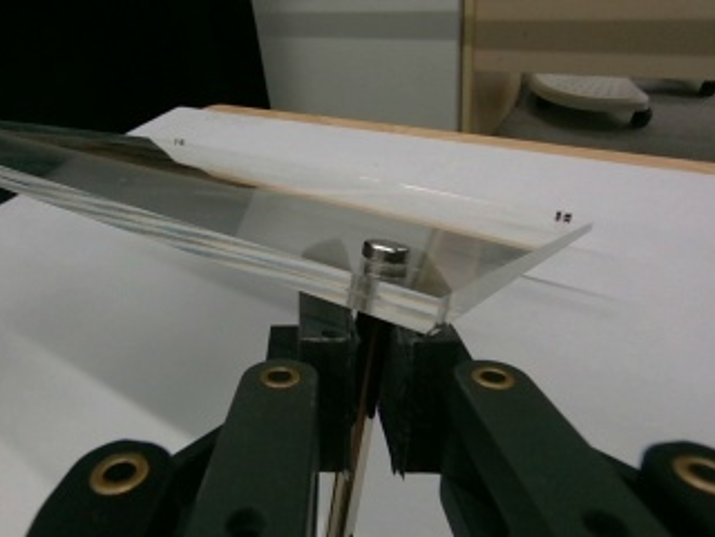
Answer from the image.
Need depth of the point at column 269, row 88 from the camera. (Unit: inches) Approximately 61.1 in
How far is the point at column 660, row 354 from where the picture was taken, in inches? Approximately 10.0 in
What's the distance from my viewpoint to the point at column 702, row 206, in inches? Approximately 13.5 in
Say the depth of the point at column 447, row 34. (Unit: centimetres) Approximately 134.3 cm
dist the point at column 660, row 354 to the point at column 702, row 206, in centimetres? Approximately 14.7 cm
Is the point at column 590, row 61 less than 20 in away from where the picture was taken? No
